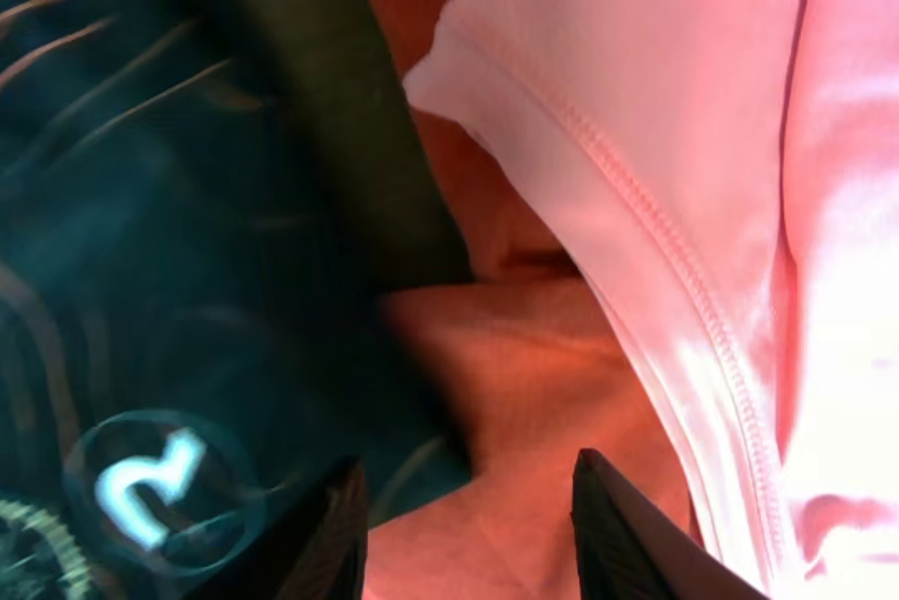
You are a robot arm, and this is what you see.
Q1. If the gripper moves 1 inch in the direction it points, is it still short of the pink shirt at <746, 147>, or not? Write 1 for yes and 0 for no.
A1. 1

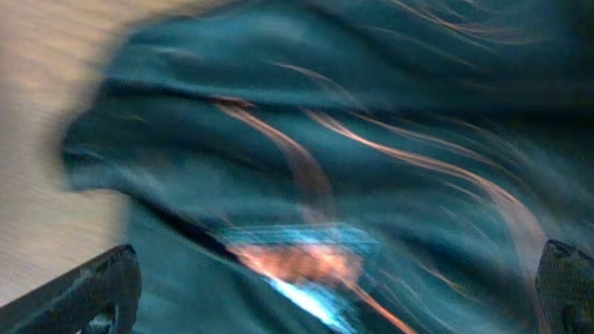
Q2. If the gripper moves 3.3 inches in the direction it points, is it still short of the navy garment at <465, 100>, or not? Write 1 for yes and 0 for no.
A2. 1

